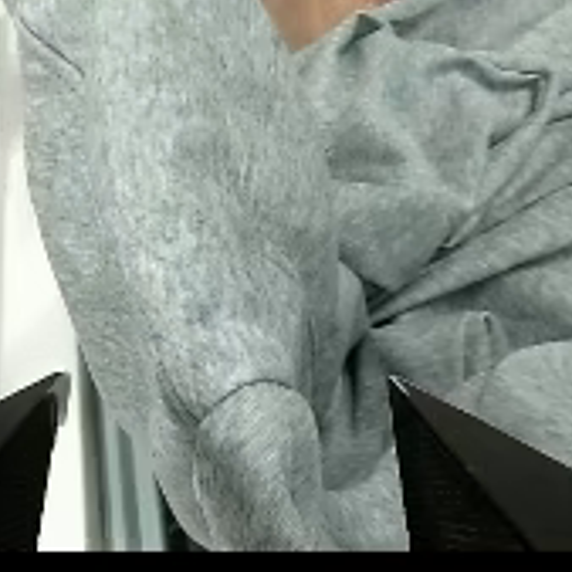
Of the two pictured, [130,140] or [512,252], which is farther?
[512,252]

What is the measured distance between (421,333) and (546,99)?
15.3 centimetres

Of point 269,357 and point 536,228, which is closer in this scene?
point 269,357

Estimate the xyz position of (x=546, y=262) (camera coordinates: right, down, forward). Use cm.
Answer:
(13.7, -1.2, 42.2)

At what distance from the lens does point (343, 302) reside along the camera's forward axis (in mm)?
382

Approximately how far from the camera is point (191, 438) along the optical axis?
0.642 feet

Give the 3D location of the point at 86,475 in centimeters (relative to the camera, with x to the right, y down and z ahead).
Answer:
(-12.1, 11.5, 45.9)

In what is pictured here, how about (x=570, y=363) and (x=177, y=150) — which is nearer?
(x=177, y=150)

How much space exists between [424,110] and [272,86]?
204 mm

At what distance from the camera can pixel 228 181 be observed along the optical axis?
0.224 m

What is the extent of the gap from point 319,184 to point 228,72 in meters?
0.049

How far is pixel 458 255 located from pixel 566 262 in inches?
2.15

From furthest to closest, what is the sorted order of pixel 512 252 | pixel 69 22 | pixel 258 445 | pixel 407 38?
1. pixel 407 38
2. pixel 512 252
3. pixel 69 22
4. pixel 258 445

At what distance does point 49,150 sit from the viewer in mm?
282

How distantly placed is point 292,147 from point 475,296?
204 millimetres

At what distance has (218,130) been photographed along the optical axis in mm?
230

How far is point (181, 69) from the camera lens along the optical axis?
0.775 ft

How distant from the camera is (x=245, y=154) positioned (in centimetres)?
23.6

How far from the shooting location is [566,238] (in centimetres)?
42.0

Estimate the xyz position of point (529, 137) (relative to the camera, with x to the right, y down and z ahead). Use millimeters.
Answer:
(132, -81, 437)

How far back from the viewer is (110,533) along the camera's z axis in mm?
433

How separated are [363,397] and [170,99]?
0.239m

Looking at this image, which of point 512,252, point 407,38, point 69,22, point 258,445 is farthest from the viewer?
point 407,38
